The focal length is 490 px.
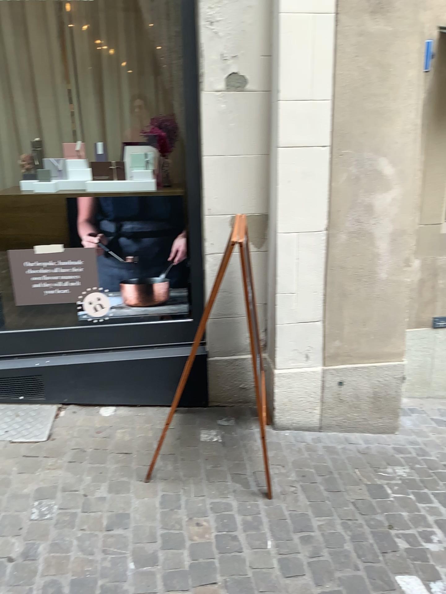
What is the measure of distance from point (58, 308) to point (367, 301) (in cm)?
167

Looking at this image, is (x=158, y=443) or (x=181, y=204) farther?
(x=181, y=204)

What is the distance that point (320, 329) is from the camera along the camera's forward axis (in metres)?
2.57

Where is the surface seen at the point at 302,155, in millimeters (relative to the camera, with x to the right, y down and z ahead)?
(382, -646, 2363)

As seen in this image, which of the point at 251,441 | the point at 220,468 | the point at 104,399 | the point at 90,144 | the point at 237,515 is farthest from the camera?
the point at 90,144

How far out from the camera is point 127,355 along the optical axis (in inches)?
108

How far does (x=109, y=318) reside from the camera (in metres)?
2.71

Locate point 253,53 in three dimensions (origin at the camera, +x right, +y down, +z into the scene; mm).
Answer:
(147, -1120, 2332)

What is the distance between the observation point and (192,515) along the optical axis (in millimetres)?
2037

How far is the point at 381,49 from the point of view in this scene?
7.39 feet

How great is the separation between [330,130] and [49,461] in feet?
6.59

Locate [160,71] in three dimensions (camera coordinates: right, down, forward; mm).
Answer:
(-369, -1306, 2949)

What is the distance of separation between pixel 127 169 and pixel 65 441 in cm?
155

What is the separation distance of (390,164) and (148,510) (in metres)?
1.92

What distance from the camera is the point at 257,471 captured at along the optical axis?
2.31 m

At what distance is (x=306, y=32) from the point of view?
2215mm

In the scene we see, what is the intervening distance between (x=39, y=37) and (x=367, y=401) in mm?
2751

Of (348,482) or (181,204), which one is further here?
(181,204)

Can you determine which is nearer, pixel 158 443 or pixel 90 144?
pixel 158 443

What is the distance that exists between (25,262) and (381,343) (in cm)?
193

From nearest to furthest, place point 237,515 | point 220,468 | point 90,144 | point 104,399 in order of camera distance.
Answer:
point 237,515 < point 220,468 < point 104,399 < point 90,144

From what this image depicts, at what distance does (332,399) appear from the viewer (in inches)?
107

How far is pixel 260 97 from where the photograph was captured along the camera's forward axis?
2.40 metres
